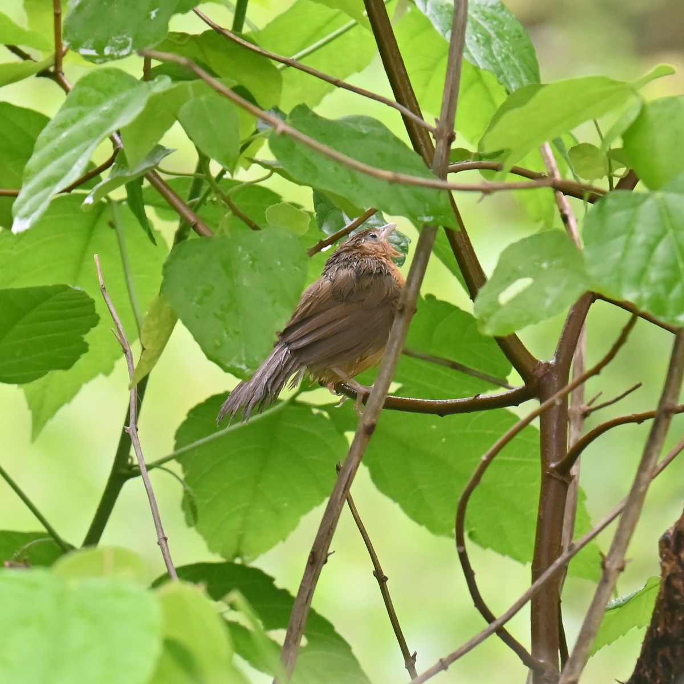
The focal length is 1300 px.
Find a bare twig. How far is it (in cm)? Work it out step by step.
Pixel: (133, 427)
Edge pixels: (97, 257), (174, 577)
Size in the image = √((174 − 97)² + (577 − 257)²) = 329 px
Real size ≈ 17.9 cm
Depth = focal length × real size ÷ size in the image = 1300 × 17.9 ÷ 329 = 70.7 cm
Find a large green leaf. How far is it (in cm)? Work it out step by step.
Pixel: (366, 151)
Edge pixels: (272, 135), (452, 213)
Size in the image = √((452 − 272)² + (213 − 135)²) = 196 px
Real size ≈ 9.3 cm
Depth = focal length × real size ÷ size in the image = 1300 × 9.3 ÷ 196 = 61.7 cm
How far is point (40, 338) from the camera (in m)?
0.771
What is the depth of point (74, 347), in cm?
78.3
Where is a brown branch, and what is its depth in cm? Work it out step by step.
Pixel: (477, 478)
Edge pixels: (480, 612), (633, 317)
Size in the image = √((633 − 480)² + (612 − 317)²) = 332 px
Real size ≈ 16.1 cm
Depth = focal length × real size ÷ size in the image = 1300 × 16.1 ÷ 332 = 63.0 cm
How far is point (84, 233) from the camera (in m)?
0.910
